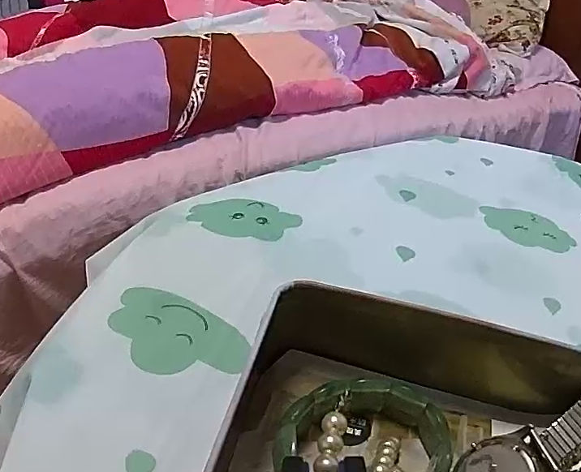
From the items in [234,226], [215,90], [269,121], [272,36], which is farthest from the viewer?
[272,36]

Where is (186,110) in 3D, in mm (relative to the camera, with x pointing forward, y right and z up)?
(717, -153, 190)

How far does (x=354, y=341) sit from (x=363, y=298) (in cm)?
2.3

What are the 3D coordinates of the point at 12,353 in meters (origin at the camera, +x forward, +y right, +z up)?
(0.583, -0.375, -0.138)

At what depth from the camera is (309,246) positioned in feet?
0.90

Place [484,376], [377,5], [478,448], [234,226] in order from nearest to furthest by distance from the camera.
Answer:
1. [478,448]
2. [484,376]
3. [234,226]
4. [377,5]

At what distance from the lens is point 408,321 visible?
0.18 m

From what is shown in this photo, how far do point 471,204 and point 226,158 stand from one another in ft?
1.53

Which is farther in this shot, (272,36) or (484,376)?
(272,36)

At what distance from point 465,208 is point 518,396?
0.16 m

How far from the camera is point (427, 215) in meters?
0.32

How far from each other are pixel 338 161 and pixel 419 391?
0.670 feet

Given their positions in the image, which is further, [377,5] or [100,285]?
[377,5]

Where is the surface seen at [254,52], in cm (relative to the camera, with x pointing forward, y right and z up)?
(83.7, -6.5, 32.6)

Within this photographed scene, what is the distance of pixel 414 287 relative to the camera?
26.0 centimetres

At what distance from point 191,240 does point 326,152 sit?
0.58 m

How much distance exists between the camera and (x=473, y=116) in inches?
40.43

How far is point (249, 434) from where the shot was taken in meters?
0.17

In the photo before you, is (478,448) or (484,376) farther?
(484,376)

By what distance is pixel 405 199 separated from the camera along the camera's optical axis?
12.89 inches

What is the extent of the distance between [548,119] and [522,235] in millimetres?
1060

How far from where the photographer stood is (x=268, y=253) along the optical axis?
264 millimetres

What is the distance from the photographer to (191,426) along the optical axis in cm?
17.2
